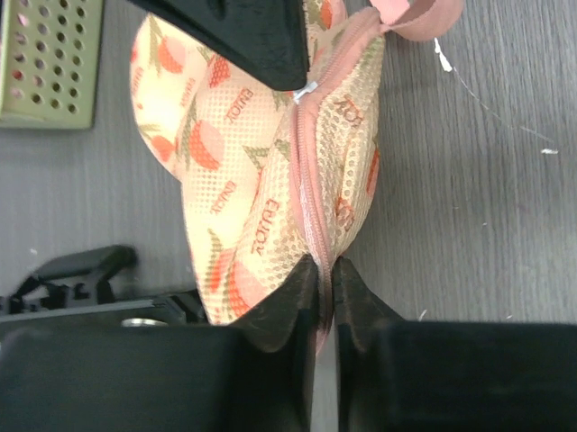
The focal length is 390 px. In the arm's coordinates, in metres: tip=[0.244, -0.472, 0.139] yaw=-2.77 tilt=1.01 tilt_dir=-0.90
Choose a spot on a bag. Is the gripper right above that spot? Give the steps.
Bag: pixel (300, 191)
Spot straight below the gripper: (404, 256)
Gap right in the image ≈ -0.001 m
Gap up in the image ≈ 0.026 m
Image right, in the arm's axes = (cos(yaw), sin(yaw)) = (cos(-2.77), sin(-2.77)) = (-0.932, -0.363)
Image up, in the arm's axes = (-sin(yaw), cos(yaw)) = (0.363, -0.932)
Move = gap right × image right + gap up × image up = -0.001 × (-0.932, -0.363) + 0.026 × (0.363, -0.932) = (0.010, -0.024) m
New position = tip + move = (0.244, -0.472) + (0.010, -0.024) = (0.254, -0.496) m
Distance to move = √(0.010² + (-0.024)²) = 0.026 m
Lined up (within 0.02 m)? 0.026 ≥ 0.02, so no
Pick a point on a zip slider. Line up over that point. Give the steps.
Zip slider: pixel (310, 85)
Spot straight below the gripper: (404, 256)
Gap right in the image ≈ 0.001 m
Gap up in the image ≈ 0.066 m
Image right, in the arm's axes = (cos(yaw), sin(yaw)) = (cos(-2.77), sin(-2.77)) = (-0.932, -0.363)
Image up, in the arm's axes = (-sin(yaw), cos(yaw)) = (0.363, -0.932)
Move = gap right × image right + gap up × image up = 0.001 × (-0.932, -0.363) + 0.066 × (0.363, -0.932) = (0.023, -0.062) m
New position = tip + move = (0.244, -0.472) + (0.023, -0.062) = (0.267, -0.534) m
Distance to move = √(0.023² + (-0.062)²) = 0.066 m
Lined up to begin with (within 0.02 m)? 0.066 ≥ 0.02, so no
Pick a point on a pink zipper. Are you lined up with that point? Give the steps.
Pink zipper: pixel (366, 24)
Spot straight below the gripper: (404, 256)
Gap right in the image ≈ 0.015 m (as if seen from straight overhead; perspective puts the point's pixel left of the landing spot)
Gap up in the image ≈ 0.097 m
Image right, in the arm's axes = (cos(yaw), sin(yaw)) = (cos(-2.77), sin(-2.77)) = (-0.932, -0.363)
Image up, in the arm's axes = (-sin(yaw), cos(yaw)) = (0.363, -0.932)
Move = gap right × image right + gap up × image up = 0.015 × (-0.932, -0.363) + 0.097 × (0.363, -0.932) = (0.021, -0.096) m
New position = tip + move = (0.244, -0.472) + (0.021, -0.096) = (0.265, -0.568) m
Distance to move = √(0.021² + (-0.096)²) = 0.098 m
Lined up (within 0.02 m)? 0.098 ≥ 0.02, so no
